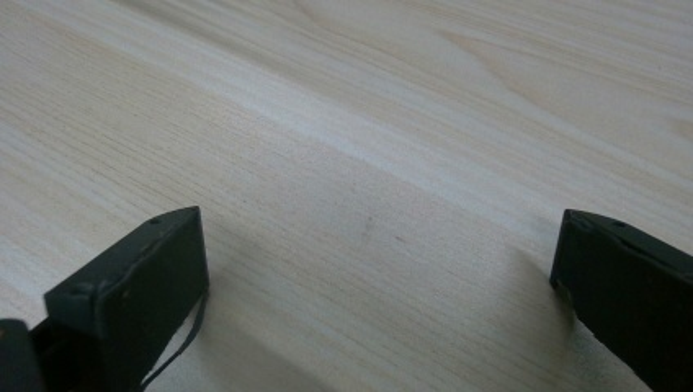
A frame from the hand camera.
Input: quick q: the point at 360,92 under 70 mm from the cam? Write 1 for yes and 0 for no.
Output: 0
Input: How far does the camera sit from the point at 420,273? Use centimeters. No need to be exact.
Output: Relative to the camera, the point at 420,273 sits at a depth of 10 cm.
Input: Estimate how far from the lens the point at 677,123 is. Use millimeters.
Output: The camera sees the point at 677,123 at a depth of 122 mm.
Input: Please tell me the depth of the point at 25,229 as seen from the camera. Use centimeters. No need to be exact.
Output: Along the camera's viewing axis, the point at 25,229 is 11 cm out.
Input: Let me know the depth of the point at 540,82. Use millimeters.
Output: The camera is separated from the point at 540,82 by 131 mm.
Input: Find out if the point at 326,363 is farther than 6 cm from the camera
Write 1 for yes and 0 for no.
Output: 1
